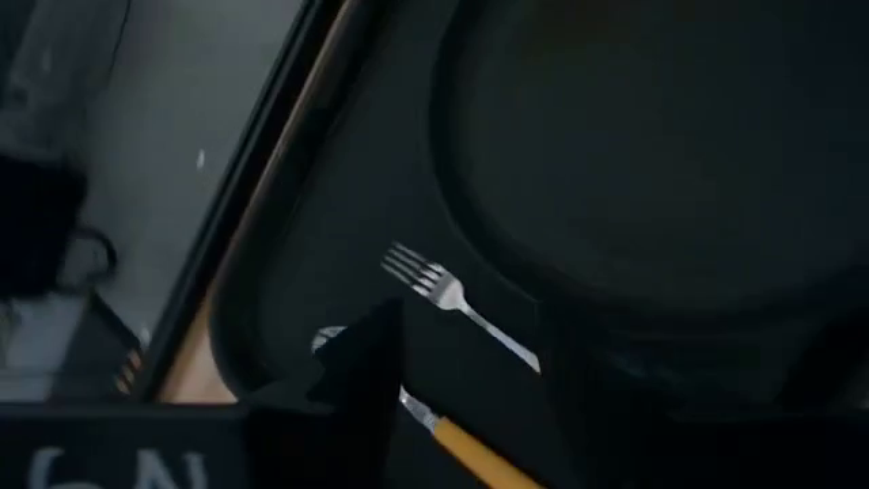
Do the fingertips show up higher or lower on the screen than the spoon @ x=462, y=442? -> Higher
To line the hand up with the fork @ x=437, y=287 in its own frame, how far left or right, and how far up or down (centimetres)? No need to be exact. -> Left: 1 cm / down: 6 cm
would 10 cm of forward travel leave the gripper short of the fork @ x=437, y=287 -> Yes
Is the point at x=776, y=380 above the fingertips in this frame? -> No
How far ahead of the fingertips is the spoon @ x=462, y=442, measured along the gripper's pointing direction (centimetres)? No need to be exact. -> About 10 cm
